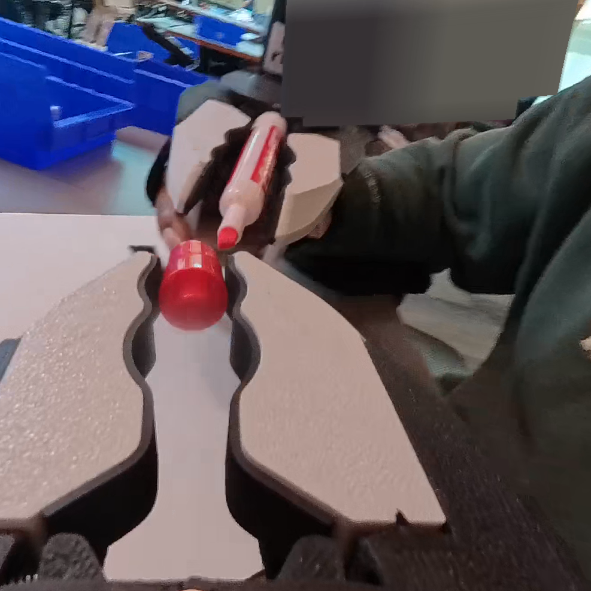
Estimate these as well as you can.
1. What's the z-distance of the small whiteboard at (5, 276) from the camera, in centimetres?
28.9
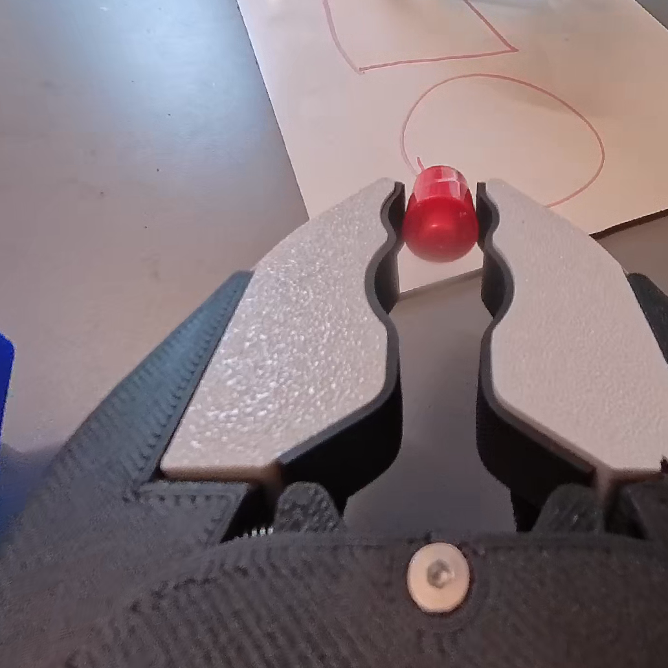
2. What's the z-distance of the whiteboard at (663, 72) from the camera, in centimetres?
22.6
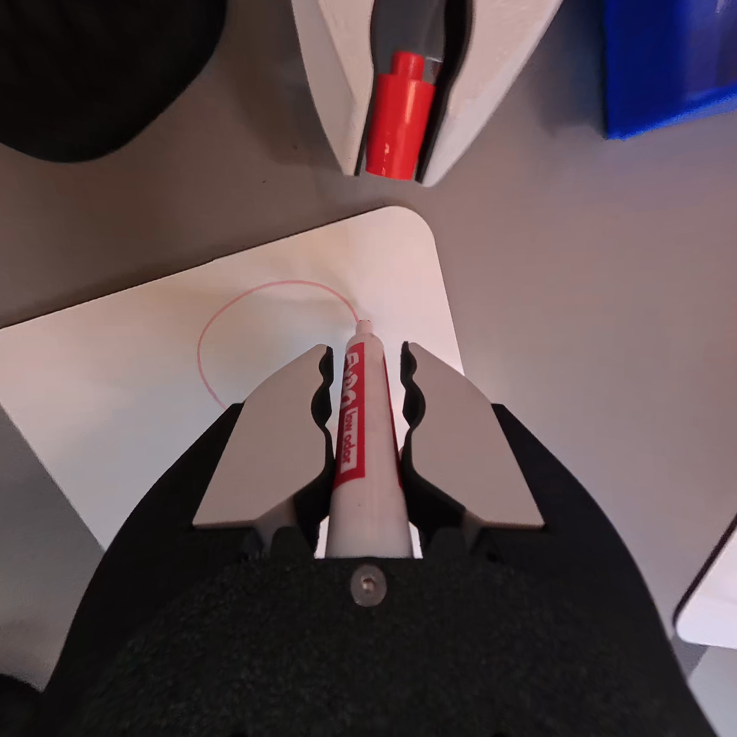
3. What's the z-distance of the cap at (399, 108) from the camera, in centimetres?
8.5
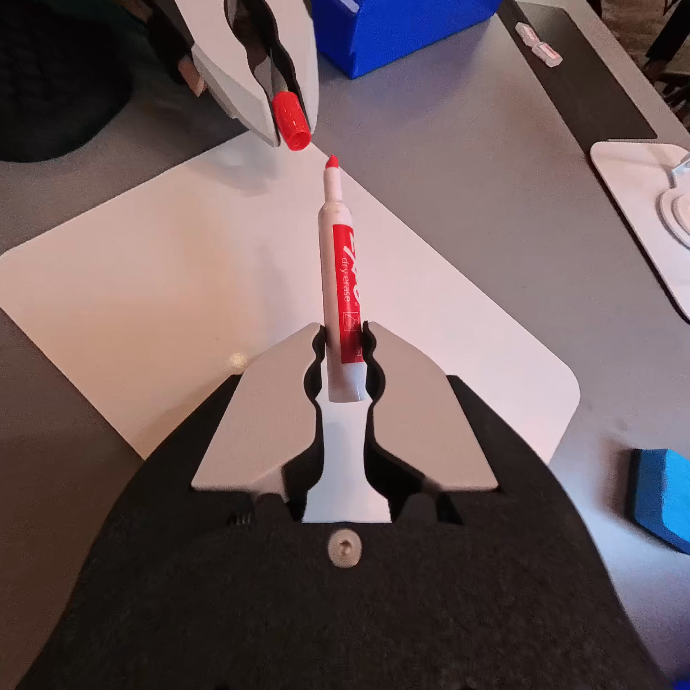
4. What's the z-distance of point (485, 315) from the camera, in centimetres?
21.8
